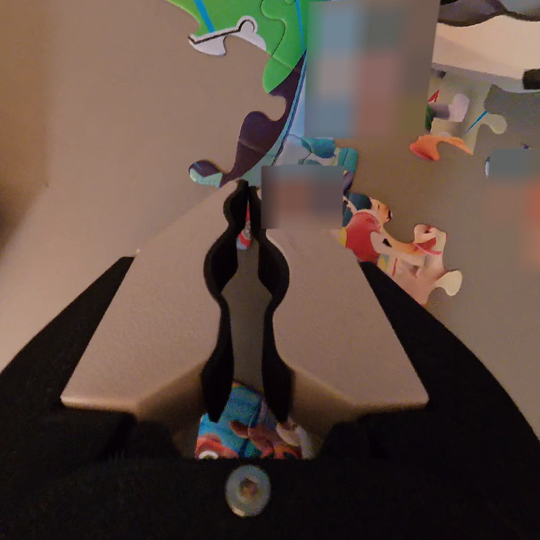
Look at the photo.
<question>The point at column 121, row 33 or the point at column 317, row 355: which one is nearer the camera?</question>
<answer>Closer: the point at column 317, row 355</answer>
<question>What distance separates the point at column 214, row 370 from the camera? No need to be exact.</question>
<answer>Estimated at 73 mm.</answer>
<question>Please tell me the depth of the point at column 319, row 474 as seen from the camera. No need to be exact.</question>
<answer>Depth: 56 mm.</answer>
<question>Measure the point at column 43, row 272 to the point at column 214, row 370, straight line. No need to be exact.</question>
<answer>111 mm</answer>
